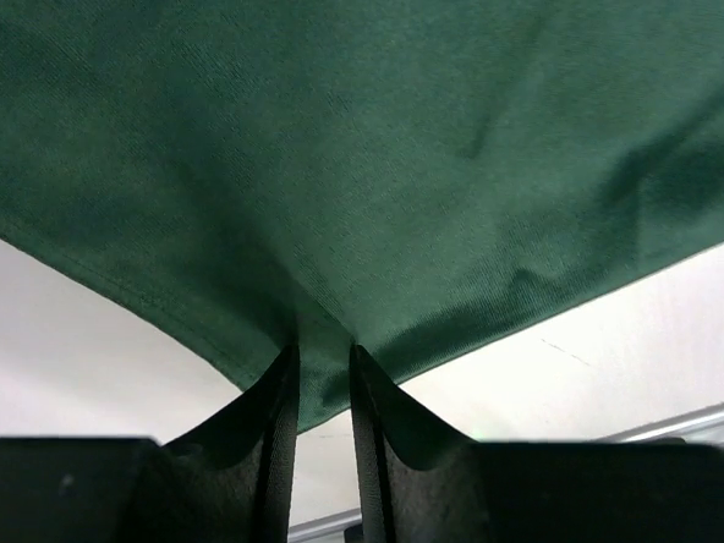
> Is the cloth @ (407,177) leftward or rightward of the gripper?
Right
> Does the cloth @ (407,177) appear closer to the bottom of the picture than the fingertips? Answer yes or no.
No
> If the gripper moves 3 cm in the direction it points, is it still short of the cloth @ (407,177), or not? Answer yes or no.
No
